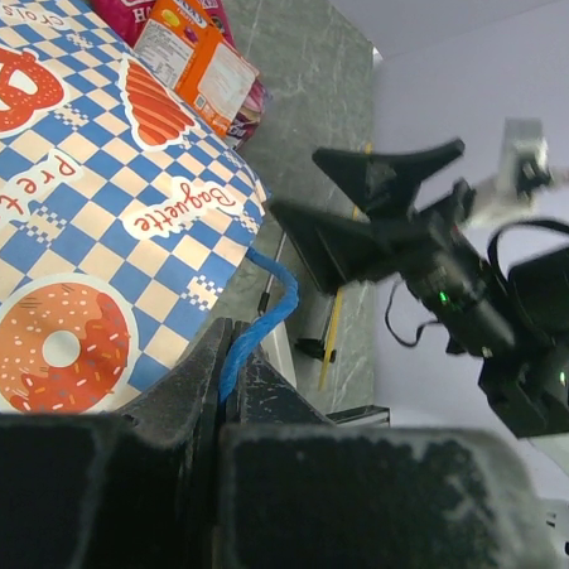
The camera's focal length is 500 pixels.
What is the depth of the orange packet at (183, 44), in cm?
47.7
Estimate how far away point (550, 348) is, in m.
0.37
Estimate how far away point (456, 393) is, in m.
0.86
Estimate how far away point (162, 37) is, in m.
0.46
